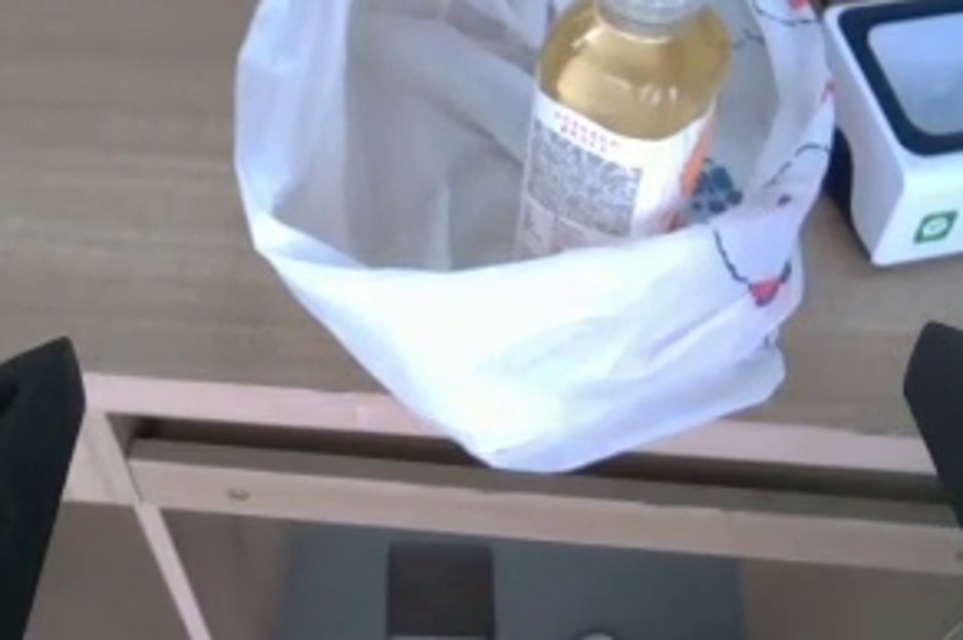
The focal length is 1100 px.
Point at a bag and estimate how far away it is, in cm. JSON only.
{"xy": [575, 351], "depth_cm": 36.3}
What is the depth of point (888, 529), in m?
0.510
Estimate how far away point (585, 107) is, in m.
0.358
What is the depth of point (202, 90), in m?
0.540
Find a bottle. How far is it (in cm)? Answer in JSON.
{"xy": [634, 47], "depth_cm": 34.1}
